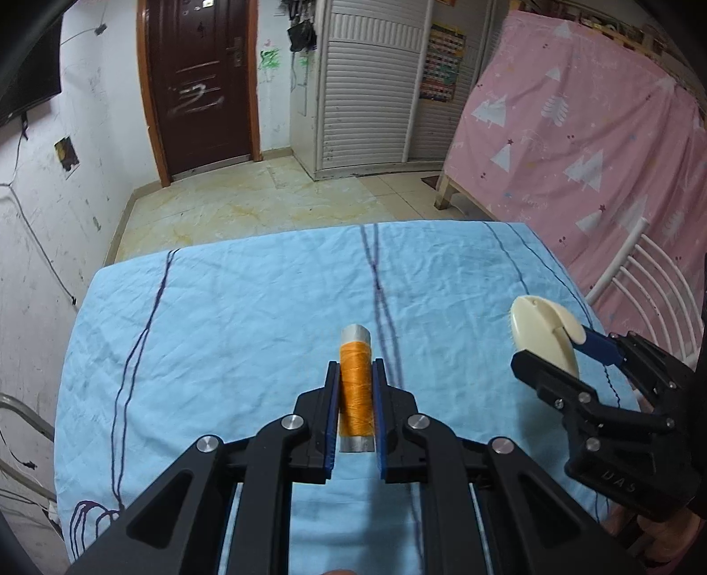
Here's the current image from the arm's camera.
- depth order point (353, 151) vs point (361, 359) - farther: Point (353, 151)
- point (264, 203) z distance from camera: 1.64 m
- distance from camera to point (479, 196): 1.39 m
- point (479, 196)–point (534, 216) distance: 0.36 m
